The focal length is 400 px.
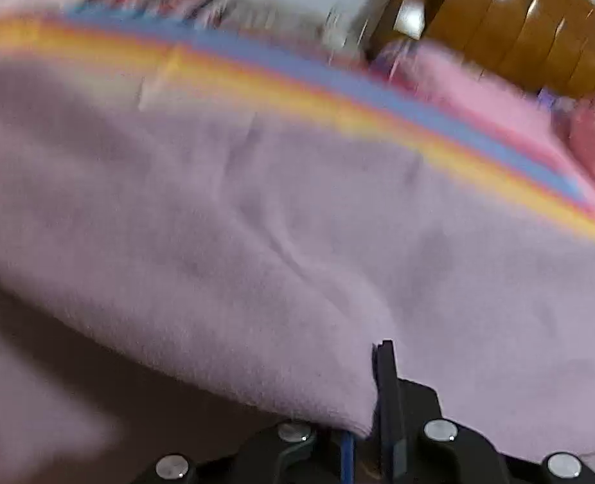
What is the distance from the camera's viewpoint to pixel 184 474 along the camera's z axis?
0.068m

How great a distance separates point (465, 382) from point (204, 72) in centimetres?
32.6

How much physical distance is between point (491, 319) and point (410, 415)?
0.162m

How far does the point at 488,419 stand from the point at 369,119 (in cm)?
31.2

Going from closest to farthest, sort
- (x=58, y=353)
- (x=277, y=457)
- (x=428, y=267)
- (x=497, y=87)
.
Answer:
(x=277, y=457) < (x=58, y=353) < (x=428, y=267) < (x=497, y=87)

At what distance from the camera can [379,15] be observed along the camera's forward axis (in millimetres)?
1359

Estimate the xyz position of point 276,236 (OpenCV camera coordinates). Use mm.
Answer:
(-11, -3, 216)

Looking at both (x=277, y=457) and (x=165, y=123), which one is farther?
(x=165, y=123)

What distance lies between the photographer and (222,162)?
0.250 metres

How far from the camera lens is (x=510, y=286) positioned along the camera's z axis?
0.248 m

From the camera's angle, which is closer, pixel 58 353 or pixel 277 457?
pixel 277 457

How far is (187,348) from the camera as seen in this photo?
0.352 feet

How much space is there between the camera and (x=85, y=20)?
0.358 m

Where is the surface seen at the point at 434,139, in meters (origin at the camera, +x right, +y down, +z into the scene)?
(0.151, -0.117, 0.420)

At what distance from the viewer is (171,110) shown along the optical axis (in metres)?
0.273

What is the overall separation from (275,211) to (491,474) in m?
0.189

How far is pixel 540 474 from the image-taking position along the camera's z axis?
5.8 cm

